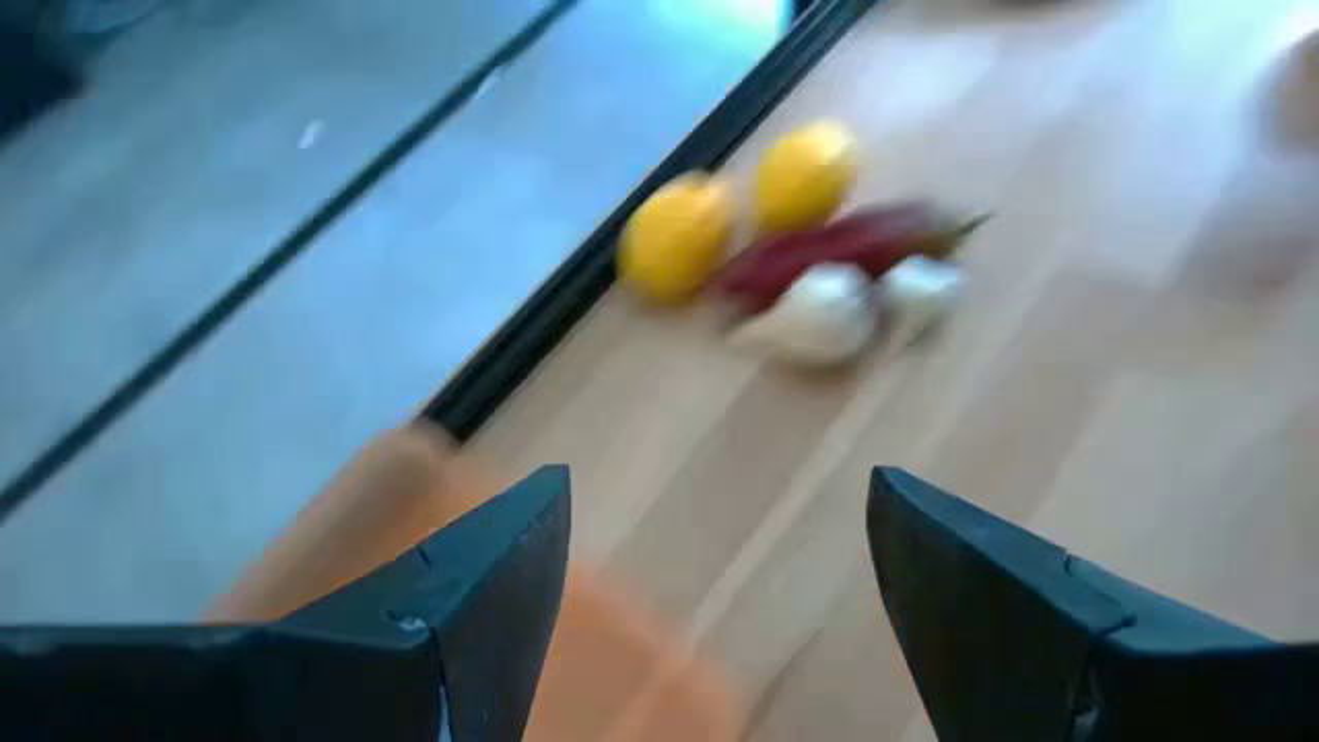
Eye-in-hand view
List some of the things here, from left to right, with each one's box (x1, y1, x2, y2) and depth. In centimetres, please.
- yellow lemon: [618, 173, 734, 303], 34.1 cm
- dark red eggplant: [713, 202, 987, 311], 33.3 cm
- white garlic bulb: [730, 264, 876, 365], 31.3 cm
- yellow lemon: [754, 120, 857, 233], 34.9 cm
- white garlic bulb: [878, 256, 965, 346], 32.0 cm

